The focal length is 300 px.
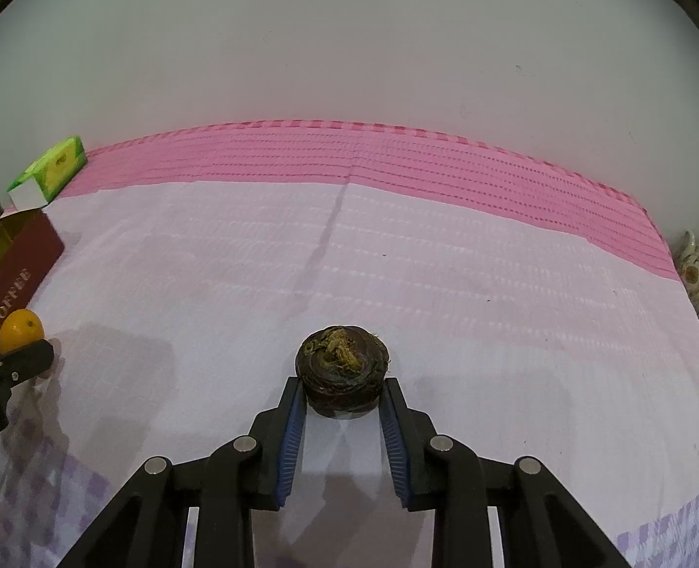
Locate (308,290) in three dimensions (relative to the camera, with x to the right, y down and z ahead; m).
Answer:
(-0.023, 0.004, 0.168)

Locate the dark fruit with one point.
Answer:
[342, 369]

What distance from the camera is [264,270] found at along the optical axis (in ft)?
0.584

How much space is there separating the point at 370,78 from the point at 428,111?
0.268ft

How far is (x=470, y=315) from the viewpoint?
0.162m

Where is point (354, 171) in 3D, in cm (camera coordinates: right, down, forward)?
(0.5, -10.2, 26.0)

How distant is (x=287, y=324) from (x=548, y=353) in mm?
150

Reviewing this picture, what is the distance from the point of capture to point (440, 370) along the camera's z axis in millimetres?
138

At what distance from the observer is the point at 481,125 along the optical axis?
319 millimetres

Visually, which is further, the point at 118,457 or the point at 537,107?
the point at 537,107

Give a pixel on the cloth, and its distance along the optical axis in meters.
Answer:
(491, 295), 0.172 meters

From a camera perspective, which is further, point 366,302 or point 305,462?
point 366,302

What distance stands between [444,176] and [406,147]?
0.060 meters

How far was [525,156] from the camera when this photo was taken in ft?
1.059

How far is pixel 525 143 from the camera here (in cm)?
31.9

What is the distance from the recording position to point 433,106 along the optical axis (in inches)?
12.41

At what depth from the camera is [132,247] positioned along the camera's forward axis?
193mm

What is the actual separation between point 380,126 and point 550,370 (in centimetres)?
32.2

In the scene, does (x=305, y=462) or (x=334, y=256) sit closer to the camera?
(x=305, y=462)
